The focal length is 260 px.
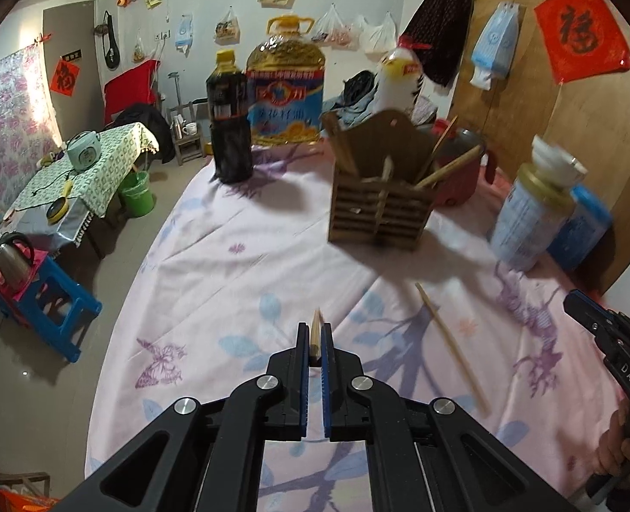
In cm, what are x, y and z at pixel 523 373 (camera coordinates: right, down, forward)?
(29.7, 16.3, 26.0)

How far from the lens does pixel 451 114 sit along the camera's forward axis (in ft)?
3.417

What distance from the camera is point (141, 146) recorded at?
1.455 m

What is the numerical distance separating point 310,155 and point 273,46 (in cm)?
25.7

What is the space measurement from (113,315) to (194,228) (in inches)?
44.14

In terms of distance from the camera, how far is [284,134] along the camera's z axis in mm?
514

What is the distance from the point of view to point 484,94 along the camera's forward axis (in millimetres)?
758

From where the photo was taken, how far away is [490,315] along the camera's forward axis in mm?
329

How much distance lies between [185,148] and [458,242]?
93.73 inches

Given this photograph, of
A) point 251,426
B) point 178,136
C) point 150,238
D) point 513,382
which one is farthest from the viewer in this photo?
point 178,136

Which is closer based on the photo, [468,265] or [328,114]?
[328,114]

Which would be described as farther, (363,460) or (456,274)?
(456,274)

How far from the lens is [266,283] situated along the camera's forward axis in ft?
1.132

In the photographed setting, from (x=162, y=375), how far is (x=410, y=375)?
286 millimetres

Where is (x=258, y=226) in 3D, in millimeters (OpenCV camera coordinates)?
(-91, -49, 421)

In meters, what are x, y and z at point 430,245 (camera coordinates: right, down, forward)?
(0.192, -0.019, 0.413)

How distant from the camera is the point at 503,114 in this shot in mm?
675

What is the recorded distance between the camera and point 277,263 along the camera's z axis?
0.370 m

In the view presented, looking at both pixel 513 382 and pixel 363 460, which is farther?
pixel 513 382

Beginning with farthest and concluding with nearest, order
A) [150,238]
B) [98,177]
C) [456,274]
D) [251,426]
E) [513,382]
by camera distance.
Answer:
[150,238] > [98,177] > [456,274] > [513,382] > [251,426]

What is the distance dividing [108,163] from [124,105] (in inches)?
47.72

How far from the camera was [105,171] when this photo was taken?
1.114 meters

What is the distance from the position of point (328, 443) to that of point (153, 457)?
0.723 ft
